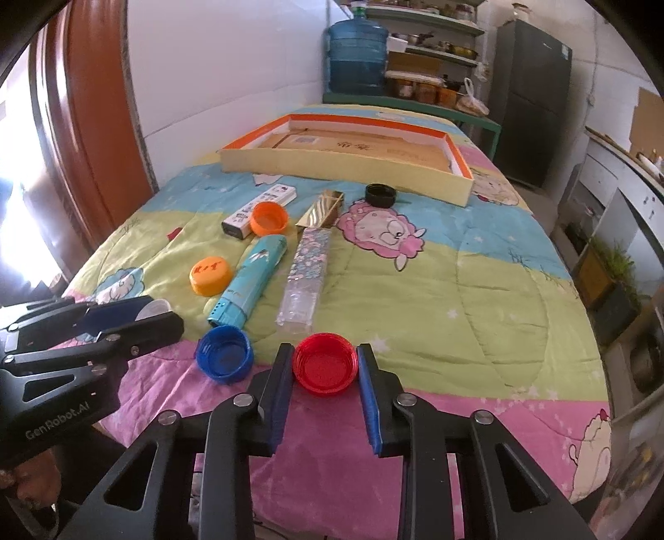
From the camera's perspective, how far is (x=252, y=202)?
0.221 meters

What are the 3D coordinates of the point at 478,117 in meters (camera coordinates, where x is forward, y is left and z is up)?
(0.805, -0.667, 0.736)

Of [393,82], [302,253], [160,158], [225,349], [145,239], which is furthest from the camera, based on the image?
[393,82]

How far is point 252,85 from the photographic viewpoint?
42.7 cm

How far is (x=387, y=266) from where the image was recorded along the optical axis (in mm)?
177

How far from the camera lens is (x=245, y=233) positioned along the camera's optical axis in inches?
7.89

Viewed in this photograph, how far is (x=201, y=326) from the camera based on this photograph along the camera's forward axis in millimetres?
143

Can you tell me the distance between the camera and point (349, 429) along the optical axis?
10.5 cm

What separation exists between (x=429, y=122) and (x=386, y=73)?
555 millimetres

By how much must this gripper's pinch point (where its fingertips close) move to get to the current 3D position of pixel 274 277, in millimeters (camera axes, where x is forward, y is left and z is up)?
(39, 37, 41)

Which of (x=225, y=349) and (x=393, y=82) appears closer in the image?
(x=225, y=349)

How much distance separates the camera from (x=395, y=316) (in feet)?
0.487

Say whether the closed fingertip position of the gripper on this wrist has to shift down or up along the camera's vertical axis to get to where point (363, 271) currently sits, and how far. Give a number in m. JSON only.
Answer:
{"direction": "up", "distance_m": 0.045}

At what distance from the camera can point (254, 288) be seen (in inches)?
5.93

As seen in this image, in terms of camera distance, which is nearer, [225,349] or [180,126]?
[225,349]

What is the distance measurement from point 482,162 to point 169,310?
50.9cm

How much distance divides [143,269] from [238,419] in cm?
17.9

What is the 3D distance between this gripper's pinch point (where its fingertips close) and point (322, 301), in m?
0.038

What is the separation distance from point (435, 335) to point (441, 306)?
2.3 centimetres

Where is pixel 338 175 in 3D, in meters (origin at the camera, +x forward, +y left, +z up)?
(0.260, -0.012, 0.117)

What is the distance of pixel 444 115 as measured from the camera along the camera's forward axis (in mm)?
841

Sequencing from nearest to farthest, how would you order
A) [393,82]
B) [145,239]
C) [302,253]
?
[302,253] < [145,239] < [393,82]

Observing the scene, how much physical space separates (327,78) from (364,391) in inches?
49.49

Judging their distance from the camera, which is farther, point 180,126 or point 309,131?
point 309,131

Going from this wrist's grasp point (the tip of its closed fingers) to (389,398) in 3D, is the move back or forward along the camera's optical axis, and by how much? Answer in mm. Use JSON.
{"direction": "back", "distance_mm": 52}

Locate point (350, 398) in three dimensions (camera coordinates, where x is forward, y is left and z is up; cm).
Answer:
(11.6, -1.1, -5.5)

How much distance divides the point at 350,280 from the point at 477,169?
13.19 inches
